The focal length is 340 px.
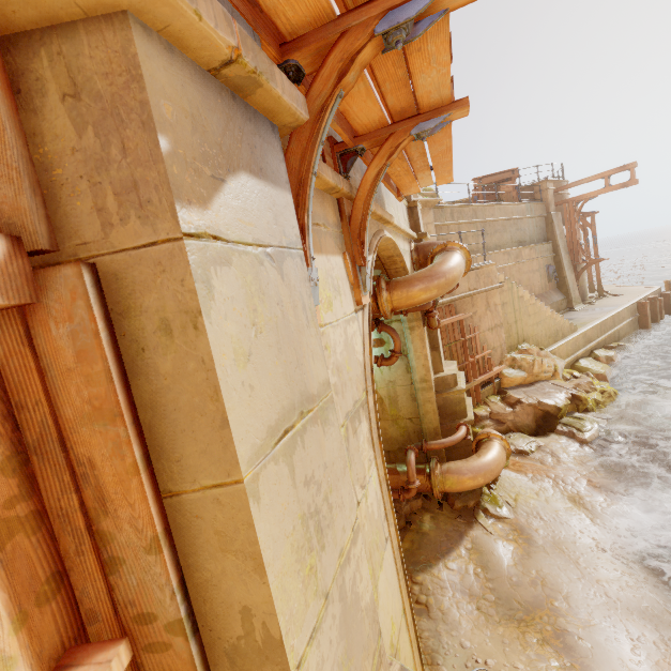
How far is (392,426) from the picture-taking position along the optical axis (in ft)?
23.0

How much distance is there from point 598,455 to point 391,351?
6368 millimetres

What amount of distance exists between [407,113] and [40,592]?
113 inches

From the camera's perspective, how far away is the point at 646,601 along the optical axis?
15.7ft

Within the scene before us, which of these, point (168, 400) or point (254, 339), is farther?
point (254, 339)

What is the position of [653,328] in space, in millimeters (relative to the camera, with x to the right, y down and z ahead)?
(17050, -411, 18298)

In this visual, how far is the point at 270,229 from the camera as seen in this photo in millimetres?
1193

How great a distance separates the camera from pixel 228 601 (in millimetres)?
932

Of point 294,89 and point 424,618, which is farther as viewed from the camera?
point 424,618

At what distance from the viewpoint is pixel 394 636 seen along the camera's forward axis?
2.48 m

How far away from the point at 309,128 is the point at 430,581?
6.28 metres

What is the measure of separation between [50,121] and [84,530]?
3.03 ft

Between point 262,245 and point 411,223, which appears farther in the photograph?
point 411,223

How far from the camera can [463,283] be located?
9375 mm

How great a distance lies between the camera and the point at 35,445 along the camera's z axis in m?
0.75

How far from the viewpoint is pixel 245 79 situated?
1.05 meters

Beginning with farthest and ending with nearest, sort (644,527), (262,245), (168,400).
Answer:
(644,527) → (262,245) → (168,400)

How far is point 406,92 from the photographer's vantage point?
208cm

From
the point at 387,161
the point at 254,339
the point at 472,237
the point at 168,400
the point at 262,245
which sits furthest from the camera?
the point at 472,237

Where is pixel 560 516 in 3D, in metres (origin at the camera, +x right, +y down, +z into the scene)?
(4.21, 3.39, 6.42)

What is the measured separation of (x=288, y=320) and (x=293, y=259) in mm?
266

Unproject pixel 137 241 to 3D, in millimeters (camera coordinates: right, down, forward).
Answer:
(-465, -222, 805)

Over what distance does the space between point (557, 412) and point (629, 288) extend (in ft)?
60.0
